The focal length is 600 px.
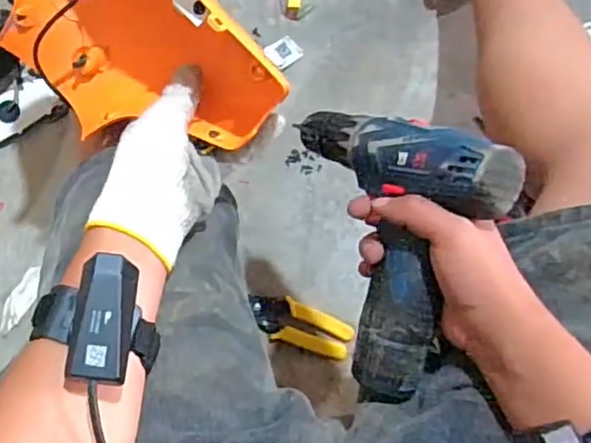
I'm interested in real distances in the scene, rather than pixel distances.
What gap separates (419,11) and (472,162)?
0.466m

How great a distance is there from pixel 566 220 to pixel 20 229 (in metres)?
0.571

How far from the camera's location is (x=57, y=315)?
35.4cm

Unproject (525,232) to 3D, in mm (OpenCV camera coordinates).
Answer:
(170, 7, 504)

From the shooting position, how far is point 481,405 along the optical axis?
0.434 meters

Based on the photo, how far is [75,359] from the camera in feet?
1.038

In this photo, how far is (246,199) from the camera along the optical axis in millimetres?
750

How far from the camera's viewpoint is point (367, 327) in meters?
0.448

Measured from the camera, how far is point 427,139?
434mm

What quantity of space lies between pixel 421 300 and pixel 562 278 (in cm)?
10.5

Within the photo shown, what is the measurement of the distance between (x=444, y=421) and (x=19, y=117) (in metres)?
0.583

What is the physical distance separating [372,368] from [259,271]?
1.051 ft

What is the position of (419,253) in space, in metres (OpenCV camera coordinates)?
(0.080, 0.021, 0.437)

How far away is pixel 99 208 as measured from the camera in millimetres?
408

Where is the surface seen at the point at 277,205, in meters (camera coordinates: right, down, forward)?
(-0.029, -0.022, 0.757)

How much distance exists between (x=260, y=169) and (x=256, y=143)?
0.296m

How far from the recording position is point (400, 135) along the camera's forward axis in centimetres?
45.3

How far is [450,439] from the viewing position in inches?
16.49
